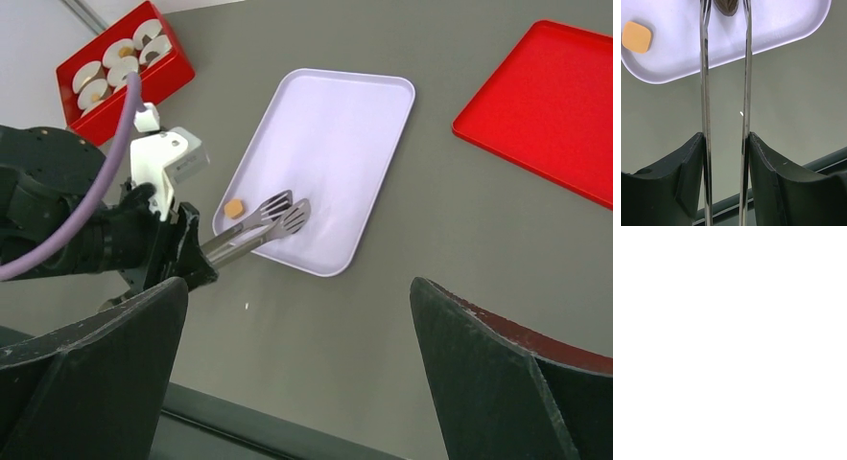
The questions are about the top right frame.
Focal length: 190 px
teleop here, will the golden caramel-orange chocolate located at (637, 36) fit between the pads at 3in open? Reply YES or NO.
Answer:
YES
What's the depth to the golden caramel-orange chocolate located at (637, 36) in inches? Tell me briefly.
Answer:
Roughly 7.3in.
